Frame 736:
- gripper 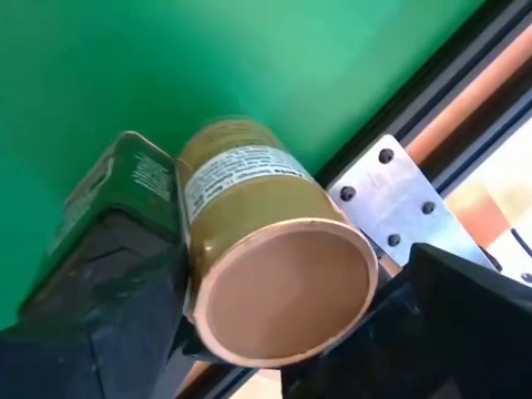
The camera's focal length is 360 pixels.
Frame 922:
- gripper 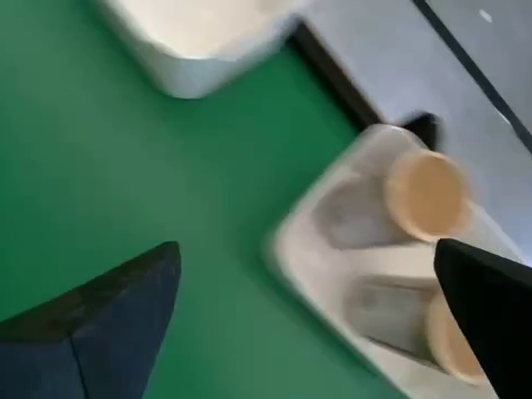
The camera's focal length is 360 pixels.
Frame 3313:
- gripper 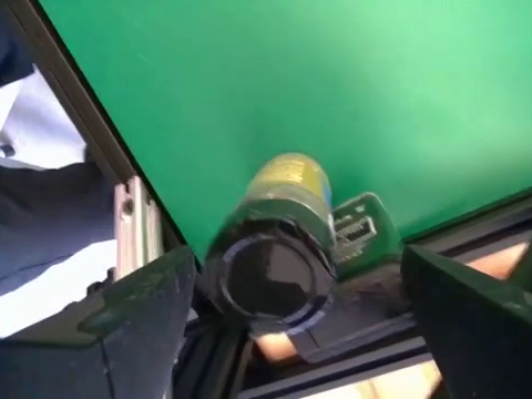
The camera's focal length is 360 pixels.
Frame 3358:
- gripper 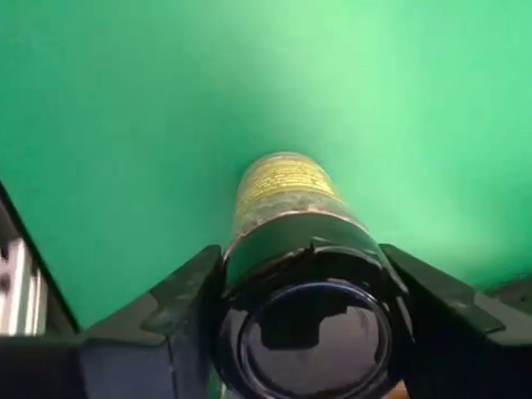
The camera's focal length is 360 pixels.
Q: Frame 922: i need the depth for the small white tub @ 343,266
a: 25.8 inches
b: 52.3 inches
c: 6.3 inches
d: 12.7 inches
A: d
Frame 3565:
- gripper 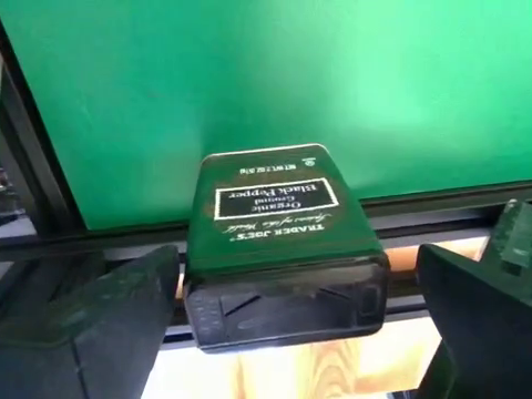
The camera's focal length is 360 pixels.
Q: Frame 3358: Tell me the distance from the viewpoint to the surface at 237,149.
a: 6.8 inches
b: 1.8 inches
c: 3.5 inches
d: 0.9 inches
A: a
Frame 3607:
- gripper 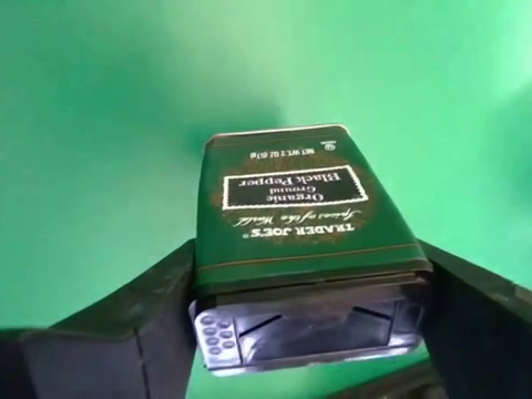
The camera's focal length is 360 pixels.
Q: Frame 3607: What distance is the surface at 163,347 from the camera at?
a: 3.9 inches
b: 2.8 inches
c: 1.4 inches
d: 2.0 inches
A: b
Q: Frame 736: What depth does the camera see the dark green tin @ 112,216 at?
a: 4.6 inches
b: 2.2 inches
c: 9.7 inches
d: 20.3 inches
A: a
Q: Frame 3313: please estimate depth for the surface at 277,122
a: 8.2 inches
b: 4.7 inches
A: a
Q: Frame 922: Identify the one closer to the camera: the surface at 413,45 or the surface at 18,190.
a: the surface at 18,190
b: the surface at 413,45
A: a
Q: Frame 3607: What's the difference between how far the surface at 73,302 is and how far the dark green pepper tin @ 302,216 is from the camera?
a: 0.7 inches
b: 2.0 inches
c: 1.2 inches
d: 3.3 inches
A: d
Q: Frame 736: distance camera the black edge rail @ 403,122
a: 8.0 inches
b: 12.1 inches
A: a
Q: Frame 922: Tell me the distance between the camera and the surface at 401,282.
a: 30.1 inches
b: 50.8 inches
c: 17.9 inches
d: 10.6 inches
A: d
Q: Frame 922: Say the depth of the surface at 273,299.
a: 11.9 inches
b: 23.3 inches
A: a
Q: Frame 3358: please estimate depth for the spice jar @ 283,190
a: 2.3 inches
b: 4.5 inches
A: b
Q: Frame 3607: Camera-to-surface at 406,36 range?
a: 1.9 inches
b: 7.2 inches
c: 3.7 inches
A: b
